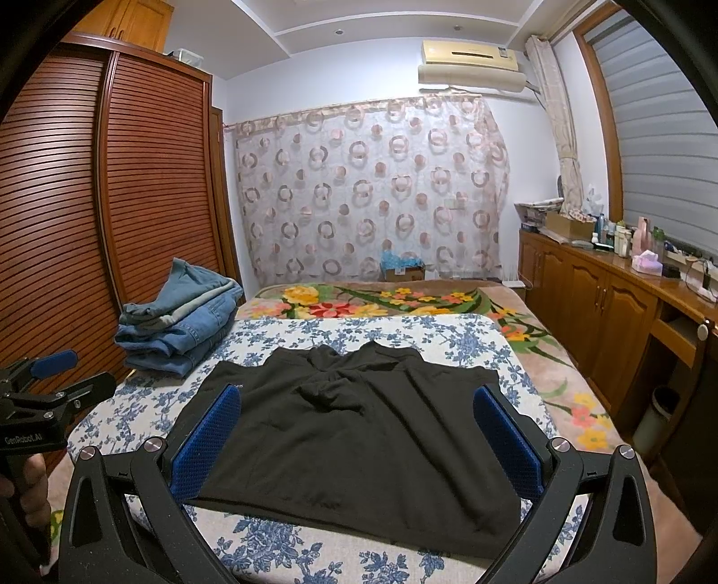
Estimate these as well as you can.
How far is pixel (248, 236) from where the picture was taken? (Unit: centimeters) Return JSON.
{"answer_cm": 226.6}

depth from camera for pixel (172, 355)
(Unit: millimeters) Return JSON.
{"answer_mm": 257}

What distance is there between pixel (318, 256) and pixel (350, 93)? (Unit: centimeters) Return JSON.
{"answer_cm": 136.3}

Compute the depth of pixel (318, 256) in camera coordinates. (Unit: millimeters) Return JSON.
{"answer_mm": 2209}

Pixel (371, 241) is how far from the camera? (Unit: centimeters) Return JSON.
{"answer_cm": 209.4}

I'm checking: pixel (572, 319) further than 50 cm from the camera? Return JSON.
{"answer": true}

